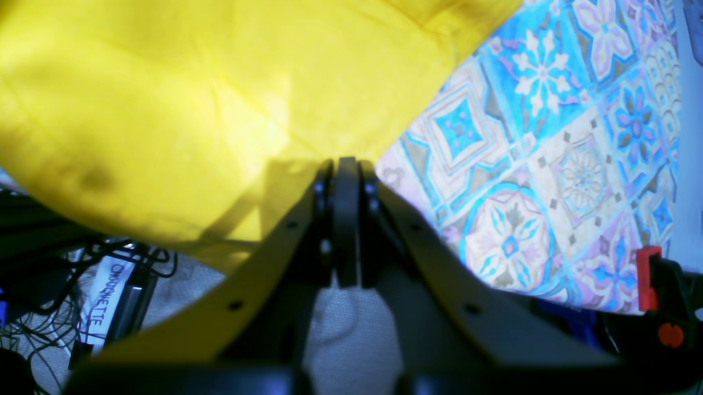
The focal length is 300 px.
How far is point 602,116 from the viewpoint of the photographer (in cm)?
24.8

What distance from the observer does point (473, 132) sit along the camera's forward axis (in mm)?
198

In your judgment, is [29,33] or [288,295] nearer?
[288,295]

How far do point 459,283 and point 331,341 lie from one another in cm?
92.4

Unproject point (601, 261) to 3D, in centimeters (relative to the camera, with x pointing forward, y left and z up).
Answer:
(24.5, -20.5, -5.2)

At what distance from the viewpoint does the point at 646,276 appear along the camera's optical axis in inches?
10.24

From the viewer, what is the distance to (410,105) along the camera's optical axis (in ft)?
0.58

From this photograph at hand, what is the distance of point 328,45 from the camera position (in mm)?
160

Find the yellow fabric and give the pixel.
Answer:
[191,99]

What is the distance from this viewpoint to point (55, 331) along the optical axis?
0.64 m

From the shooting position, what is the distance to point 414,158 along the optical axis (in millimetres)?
181

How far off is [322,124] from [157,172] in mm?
79

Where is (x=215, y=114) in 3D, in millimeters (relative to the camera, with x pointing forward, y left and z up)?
(140, 63, 39)

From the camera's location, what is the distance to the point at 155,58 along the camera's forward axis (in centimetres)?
13.1

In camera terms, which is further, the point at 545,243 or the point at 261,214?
the point at 545,243

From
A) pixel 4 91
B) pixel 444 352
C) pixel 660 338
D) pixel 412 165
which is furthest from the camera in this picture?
pixel 660 338

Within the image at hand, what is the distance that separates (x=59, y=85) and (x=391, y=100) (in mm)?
150

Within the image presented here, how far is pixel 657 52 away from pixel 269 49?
36.8 cm
